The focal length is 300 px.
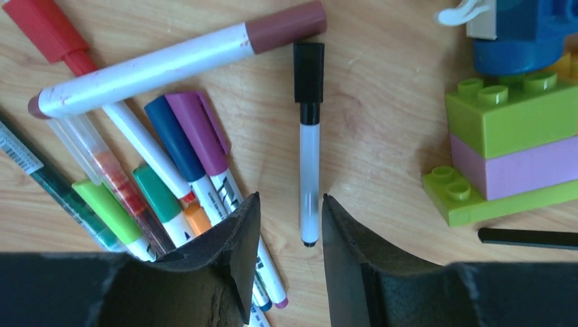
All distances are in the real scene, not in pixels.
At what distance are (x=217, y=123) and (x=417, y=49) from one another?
0.311 feet

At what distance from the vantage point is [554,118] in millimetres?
103

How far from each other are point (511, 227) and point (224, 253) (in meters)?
0.164

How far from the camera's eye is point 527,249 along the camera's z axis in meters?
0.169

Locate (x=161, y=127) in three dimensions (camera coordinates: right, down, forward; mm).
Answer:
(-59, -17, 130)

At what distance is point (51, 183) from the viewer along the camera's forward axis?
0.149 meters

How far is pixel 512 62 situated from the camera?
0.100 m

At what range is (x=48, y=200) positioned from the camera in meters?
0.163

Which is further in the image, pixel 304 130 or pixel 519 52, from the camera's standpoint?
pixel 304 130

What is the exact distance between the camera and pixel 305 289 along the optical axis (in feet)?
0.620

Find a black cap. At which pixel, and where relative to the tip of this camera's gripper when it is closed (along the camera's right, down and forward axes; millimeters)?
(309, 73), offset (7, -54, -32)

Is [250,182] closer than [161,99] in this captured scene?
No

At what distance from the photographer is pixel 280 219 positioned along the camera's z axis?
0.164 meters

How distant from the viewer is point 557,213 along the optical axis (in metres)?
0.158

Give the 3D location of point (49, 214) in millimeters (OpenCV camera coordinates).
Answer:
(-141, 28, 168)

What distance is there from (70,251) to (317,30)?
192 millimetres

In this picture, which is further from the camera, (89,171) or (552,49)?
(89,171)

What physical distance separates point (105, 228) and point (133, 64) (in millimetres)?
100
